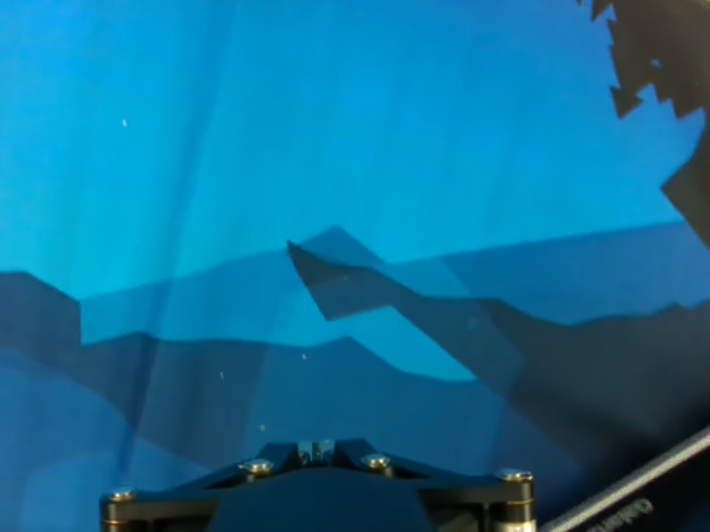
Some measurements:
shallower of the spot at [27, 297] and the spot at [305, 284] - The spot at [27, 297].
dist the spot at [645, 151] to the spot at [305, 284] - 0.24 m.
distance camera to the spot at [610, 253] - 0.45 m.
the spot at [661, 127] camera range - 0.44 m.
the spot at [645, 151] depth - 0.44 m.
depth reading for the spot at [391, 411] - 0.41 m.
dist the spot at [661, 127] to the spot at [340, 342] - 0.25 m.
